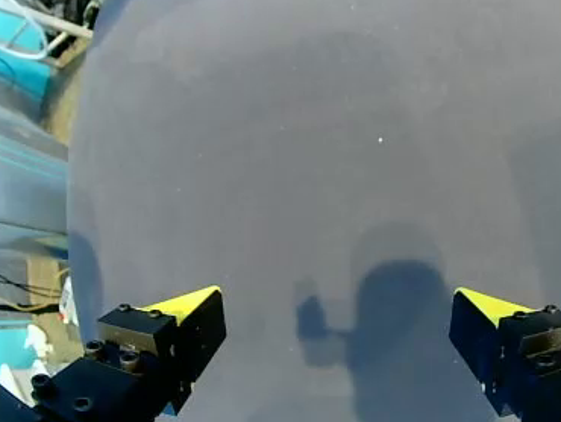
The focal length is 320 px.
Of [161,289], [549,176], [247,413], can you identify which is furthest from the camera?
[161,289]

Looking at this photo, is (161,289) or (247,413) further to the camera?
(161,289)

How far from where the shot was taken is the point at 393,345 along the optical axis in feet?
0.716

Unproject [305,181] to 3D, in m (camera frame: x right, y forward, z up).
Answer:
(0.020, 0.259, 0.024)

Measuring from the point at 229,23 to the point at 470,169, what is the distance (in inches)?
11.62

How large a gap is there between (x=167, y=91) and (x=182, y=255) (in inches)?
7.12

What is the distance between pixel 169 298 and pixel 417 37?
0.341 metres

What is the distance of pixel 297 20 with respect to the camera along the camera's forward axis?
285mm

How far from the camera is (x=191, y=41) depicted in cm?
33.0

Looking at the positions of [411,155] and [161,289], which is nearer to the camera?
[411,155]

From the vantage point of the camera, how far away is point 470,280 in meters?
0.204

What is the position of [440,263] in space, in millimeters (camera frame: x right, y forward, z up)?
(117, 214, -41)

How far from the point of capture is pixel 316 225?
0.251 metres

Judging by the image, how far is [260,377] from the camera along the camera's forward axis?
251 mm

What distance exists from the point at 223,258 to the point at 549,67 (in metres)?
0.348

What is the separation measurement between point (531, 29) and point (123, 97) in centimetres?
47.3

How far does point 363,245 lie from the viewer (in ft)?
0.775

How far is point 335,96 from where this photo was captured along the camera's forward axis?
25.9 centimetres

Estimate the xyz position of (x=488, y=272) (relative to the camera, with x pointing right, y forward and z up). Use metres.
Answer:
(0.153, 0.199, -0.051)

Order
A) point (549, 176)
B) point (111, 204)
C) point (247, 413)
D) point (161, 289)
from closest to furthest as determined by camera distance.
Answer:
point (549, 176), point (247, 413), point (161, 289), point (111, 204)

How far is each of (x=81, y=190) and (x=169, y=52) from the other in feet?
0.682

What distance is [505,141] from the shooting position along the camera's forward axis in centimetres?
20.5

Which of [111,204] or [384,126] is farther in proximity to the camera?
[111,204]
